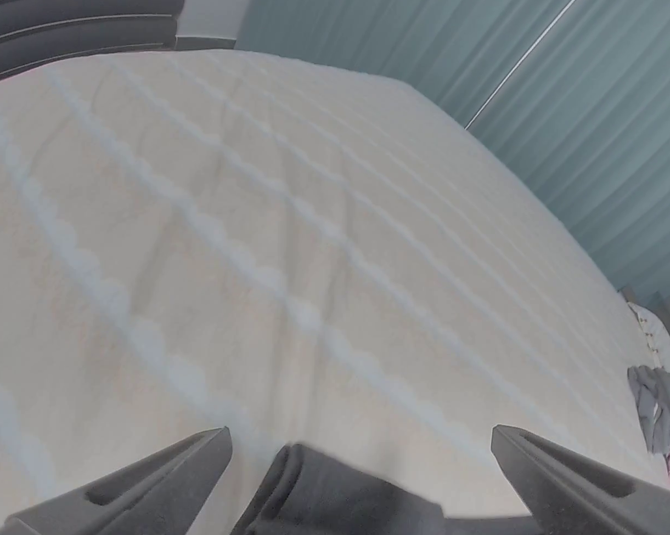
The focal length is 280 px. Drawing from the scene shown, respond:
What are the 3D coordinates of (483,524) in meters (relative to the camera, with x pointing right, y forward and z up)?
(0.095, 0.126, -0.169)

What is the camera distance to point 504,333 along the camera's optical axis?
26.5 centimetres

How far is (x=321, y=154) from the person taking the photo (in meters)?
0.315

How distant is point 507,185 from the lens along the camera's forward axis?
0.761 metres

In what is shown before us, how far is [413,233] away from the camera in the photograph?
296mm

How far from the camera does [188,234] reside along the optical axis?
17.5 cm

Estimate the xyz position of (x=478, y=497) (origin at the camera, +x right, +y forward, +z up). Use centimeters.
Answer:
(9.5, 14.0, -15.6)

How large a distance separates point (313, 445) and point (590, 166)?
5.483ft

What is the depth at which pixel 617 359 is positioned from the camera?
1.409 feet

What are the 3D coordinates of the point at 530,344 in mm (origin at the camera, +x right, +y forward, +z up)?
(228, 279, -87)

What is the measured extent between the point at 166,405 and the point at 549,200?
168.6cm

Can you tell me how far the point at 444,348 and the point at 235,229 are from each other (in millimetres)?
183

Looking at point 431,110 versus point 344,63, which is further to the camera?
point 344,63

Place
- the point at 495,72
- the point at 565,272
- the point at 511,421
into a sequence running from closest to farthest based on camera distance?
the point at 511,421, the point at 565,272, the point at 495,72

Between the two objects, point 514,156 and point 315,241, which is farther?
point 514,156

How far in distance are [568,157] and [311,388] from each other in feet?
5.294

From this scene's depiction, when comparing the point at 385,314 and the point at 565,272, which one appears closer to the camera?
the point at 385,314

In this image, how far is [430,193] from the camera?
387 millimetres

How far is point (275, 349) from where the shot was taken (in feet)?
0.511

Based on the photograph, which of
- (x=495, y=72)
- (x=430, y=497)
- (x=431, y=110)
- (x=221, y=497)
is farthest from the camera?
(x=495, y=72)

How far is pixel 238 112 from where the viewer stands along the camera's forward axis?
11.84 inches

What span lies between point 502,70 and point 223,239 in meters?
1.545
